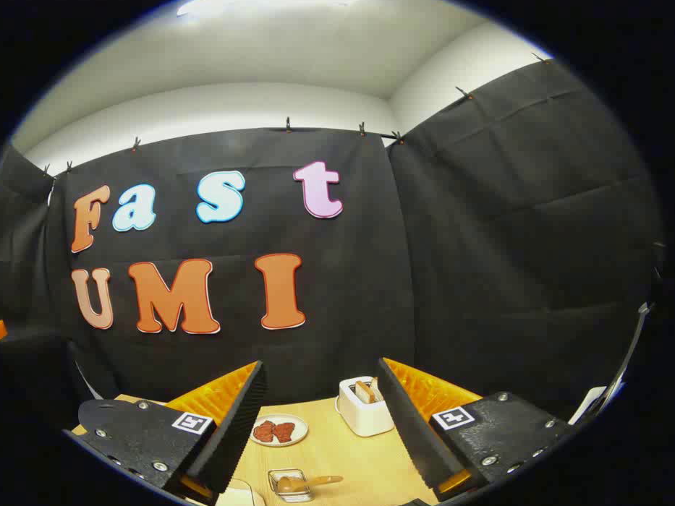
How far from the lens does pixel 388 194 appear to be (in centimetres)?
100.2

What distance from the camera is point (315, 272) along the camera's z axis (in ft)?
2.779

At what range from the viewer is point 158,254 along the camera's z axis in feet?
2.213

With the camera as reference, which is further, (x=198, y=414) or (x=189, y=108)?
(x=189, y=108)

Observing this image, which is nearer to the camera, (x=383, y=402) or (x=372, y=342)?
(x=383, y=402)

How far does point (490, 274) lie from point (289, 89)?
1.565m

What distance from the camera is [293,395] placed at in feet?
2.470

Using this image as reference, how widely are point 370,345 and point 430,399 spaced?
33.71 inches

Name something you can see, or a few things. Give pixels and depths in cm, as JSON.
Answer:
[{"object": "chopstick holder", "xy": [364, 408], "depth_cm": 47.1}]

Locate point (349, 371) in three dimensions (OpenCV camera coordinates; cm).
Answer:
(6.0, 54.7, 84.0)

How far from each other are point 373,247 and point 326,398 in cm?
74.5

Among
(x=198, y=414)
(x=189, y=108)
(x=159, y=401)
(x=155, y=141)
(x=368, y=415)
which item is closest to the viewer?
(x=198, y=414)

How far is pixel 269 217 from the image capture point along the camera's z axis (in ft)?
2.701

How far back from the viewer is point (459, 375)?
0.686 metres

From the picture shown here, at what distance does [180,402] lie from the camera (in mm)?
78

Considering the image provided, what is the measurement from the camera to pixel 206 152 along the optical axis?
0.776 meters

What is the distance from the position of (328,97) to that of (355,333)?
1758mm

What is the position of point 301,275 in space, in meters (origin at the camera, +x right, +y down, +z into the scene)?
(-0.129, 0.093, 0.830)
